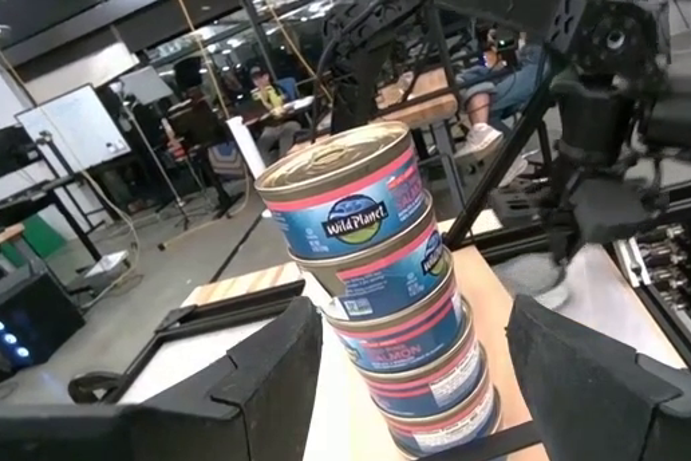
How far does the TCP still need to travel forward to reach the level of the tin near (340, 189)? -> Something like 5.0 centimetres.
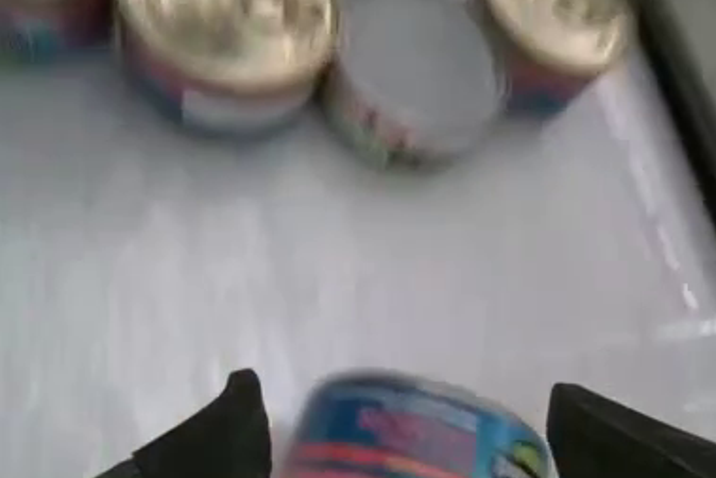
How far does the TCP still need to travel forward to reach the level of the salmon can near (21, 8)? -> Something like 13.7 centimetres.
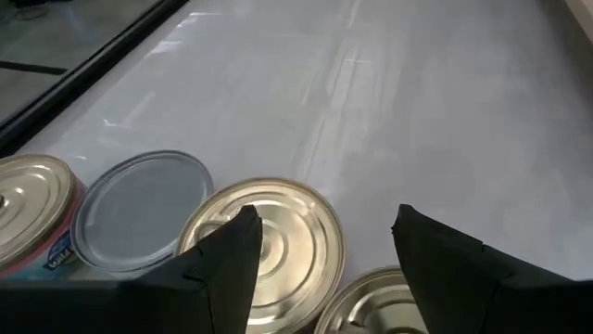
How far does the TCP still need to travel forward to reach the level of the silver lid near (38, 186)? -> Something like 7.8 centimetres.
